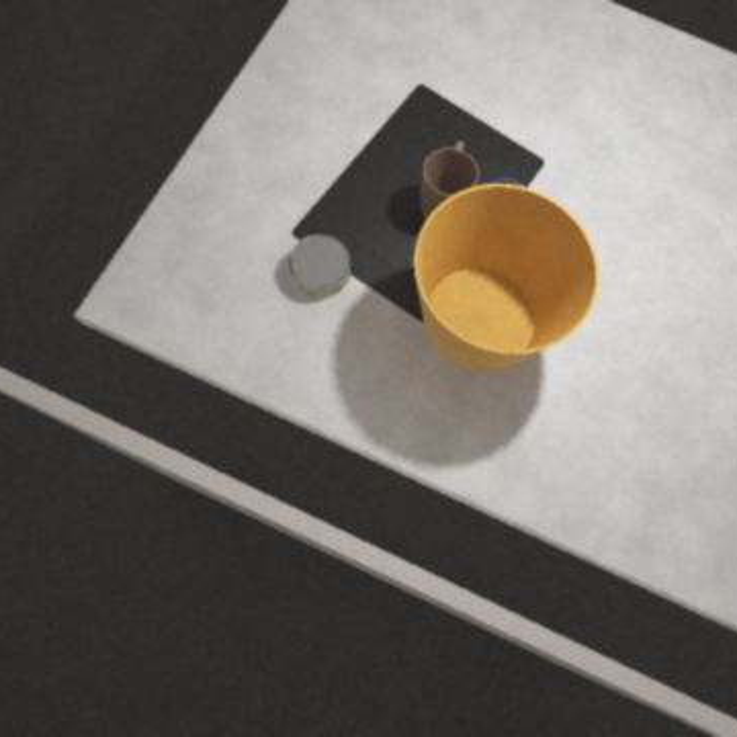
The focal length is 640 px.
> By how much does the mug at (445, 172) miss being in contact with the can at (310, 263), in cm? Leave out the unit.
13.0
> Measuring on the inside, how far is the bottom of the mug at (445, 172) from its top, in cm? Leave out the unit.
9.2
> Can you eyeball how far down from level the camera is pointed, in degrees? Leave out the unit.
73
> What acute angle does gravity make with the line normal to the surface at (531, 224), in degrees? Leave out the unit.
80
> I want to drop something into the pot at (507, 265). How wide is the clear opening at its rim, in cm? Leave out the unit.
21.4
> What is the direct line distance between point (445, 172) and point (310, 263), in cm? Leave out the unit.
24.1
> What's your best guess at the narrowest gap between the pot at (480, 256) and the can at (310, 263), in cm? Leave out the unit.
10.8
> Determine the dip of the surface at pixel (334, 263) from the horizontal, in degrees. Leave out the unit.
1
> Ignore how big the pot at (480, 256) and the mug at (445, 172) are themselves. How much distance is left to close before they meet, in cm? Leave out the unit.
4.6
